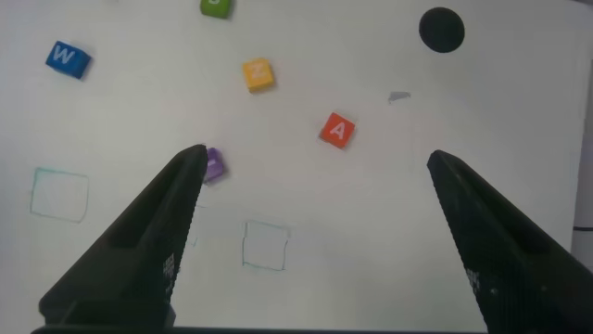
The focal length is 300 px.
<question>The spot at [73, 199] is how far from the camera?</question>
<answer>About 32.3 centimeters from the camera.</answer>
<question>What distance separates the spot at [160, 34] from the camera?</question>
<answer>Around 34.5 centimeters.</answer>
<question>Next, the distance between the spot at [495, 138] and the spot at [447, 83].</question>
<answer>Just about 8.9 centimeters.</answer>
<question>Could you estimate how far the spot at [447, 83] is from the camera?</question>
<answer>36.7 centimeters or so.</answer>
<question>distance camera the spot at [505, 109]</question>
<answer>The spot at [505, 109] sits about 37.0 centimeters away.</answer>
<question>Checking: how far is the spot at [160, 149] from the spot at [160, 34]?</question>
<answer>Roughly 13.4 centimeters.</answer>
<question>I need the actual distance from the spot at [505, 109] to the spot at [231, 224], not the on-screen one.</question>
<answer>Approximately 36.1 centimeters.</answer>
